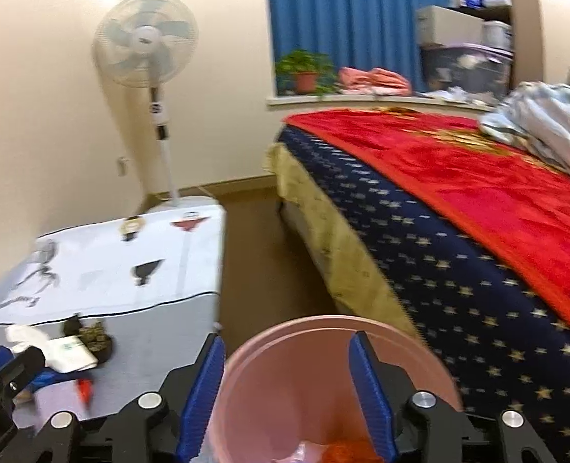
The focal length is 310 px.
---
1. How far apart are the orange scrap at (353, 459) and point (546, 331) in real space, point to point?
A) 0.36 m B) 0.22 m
A
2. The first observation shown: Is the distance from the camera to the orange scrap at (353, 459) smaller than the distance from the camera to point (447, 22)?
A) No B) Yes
B
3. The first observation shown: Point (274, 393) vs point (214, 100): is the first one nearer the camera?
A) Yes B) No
A
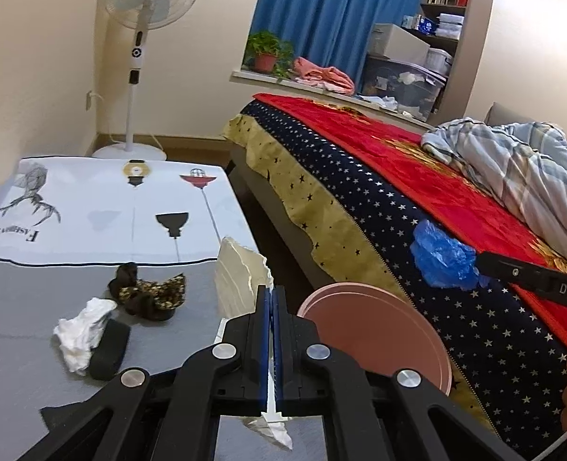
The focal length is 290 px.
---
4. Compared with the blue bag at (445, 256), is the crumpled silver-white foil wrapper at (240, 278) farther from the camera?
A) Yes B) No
B
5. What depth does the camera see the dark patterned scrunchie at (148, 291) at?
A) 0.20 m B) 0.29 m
B
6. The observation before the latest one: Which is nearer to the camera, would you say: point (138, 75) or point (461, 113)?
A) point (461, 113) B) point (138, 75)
B
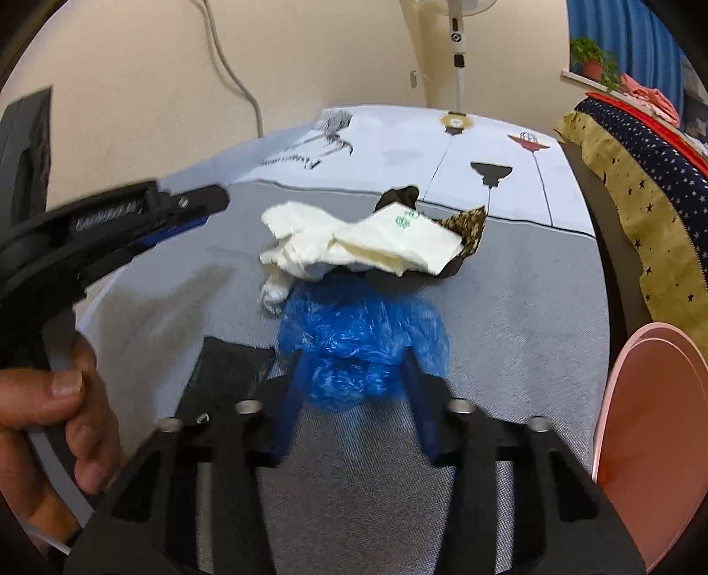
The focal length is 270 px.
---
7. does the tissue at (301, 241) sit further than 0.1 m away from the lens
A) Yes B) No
A
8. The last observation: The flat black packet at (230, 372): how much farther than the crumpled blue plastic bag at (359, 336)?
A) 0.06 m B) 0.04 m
B
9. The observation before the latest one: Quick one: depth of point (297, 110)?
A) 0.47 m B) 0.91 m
B
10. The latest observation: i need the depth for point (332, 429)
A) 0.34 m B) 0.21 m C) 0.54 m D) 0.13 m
D
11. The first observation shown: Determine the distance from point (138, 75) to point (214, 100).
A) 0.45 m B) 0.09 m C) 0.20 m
A
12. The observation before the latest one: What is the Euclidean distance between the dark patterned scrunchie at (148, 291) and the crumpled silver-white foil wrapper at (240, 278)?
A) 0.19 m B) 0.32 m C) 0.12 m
A
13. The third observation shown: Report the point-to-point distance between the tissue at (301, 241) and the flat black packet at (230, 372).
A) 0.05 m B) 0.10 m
B
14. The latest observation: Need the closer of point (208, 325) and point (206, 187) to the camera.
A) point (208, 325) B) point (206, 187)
B
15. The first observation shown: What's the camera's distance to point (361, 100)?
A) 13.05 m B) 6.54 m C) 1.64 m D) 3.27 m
C
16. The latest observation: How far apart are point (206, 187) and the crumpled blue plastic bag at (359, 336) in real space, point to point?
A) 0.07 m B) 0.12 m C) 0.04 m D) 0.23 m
B
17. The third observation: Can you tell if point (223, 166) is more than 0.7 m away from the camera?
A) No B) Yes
A
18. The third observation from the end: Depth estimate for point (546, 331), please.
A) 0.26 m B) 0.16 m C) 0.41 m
B
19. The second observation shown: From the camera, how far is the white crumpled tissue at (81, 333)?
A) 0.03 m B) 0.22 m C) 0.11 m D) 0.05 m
B
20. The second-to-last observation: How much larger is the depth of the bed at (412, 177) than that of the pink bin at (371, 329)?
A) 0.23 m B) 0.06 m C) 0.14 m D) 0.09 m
D
